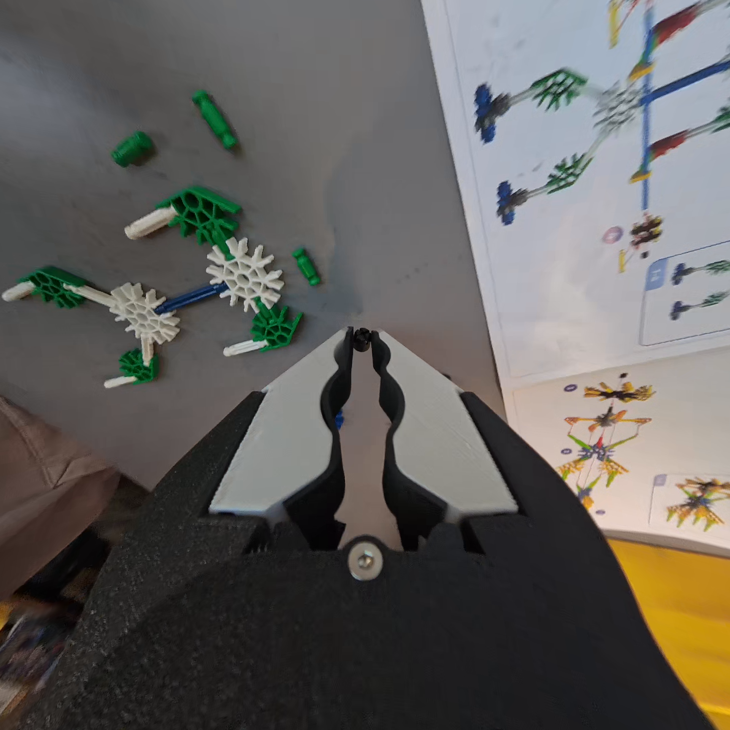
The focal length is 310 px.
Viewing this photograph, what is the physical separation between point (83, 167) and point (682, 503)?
0.41 m

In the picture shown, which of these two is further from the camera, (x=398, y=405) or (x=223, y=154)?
(x=223, y=154)

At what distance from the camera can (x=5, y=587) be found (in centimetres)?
27.5

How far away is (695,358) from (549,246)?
0.10 metres

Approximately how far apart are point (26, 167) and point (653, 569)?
0.48m

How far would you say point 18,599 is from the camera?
0.70 metres

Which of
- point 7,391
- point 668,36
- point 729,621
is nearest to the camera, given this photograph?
point 668,36

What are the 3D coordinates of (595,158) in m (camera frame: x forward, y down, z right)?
(0.108, -0.073, 0.082)

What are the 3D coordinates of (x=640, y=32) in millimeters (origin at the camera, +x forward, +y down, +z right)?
(88, -96, 79)

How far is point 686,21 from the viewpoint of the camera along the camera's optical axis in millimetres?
86

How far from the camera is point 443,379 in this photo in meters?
0.10

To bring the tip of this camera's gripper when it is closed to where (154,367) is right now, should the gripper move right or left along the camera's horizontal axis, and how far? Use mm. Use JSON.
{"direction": "left", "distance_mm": 145}

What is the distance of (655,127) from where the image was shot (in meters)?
0.10

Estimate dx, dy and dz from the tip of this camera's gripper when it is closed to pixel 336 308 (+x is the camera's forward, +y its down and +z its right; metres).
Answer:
(0.012, -0.016, -0.015)

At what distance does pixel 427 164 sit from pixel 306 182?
0.161ft

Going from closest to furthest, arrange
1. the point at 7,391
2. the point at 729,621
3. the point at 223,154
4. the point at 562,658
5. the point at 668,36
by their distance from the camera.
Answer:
the point at 562,658 → the point at 668,36 → the point at 223,154 → the point at 729,621 → the point at 7,391

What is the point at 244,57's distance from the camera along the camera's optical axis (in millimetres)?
105

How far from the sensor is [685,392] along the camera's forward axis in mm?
166

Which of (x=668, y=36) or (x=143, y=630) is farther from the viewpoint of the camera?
(x=668, y=36)

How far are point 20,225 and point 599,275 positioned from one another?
0.28m

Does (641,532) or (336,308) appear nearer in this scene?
(336,308)

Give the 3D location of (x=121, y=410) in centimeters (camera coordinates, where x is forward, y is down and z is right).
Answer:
(25.9, 3.9, -20.6)

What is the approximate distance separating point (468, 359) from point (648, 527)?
22.8cm

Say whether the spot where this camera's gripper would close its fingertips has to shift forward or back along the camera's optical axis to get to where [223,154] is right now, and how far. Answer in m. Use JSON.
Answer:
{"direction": "back", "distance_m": 0.028}

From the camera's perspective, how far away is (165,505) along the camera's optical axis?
0.06 m

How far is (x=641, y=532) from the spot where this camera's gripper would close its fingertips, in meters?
0.31

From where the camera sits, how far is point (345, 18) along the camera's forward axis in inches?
3.74
